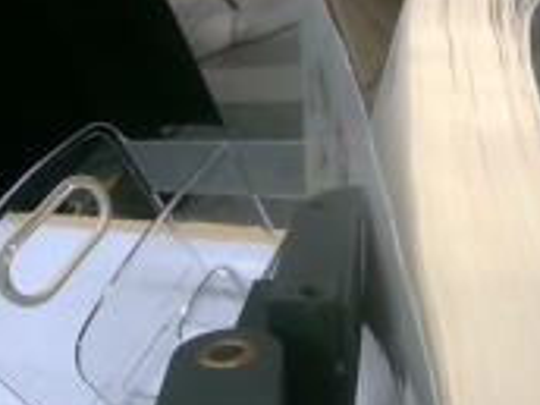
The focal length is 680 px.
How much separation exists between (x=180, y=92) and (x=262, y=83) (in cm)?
44.6

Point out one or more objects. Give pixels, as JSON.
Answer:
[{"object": "page block", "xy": [488, 290]}]

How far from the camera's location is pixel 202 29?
253.3 centimetres

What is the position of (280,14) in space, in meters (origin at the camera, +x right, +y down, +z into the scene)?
(0.045, -0.661, 2.417)

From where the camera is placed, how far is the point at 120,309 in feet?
1.118

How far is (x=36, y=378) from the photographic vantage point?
15.29 inches

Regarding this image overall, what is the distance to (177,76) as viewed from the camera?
1678mm

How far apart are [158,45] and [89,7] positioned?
0.162 metres

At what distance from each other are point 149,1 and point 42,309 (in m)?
1.264

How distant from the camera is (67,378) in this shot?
15.99 inches

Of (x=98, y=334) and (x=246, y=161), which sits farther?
(x=246, y=161)

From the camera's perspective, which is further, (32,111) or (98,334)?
(32,111)

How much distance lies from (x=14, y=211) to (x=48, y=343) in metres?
0.076

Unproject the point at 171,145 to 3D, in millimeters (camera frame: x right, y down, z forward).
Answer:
(-55, -33, 411)

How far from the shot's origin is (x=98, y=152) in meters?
0.415

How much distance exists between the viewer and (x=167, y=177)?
0.424 m

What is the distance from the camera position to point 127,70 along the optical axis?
166.1 cm
